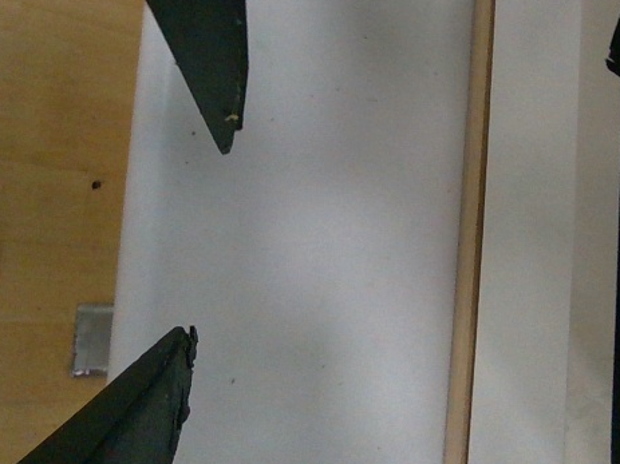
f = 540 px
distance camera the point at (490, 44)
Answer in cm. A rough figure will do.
about 26cm
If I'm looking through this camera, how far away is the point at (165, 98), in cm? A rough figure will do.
about 20cm
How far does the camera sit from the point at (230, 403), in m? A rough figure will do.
about 0.22m
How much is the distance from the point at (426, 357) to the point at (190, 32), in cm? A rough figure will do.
about 21cm
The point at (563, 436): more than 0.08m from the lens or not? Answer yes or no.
yes
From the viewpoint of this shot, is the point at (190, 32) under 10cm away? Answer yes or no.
yes
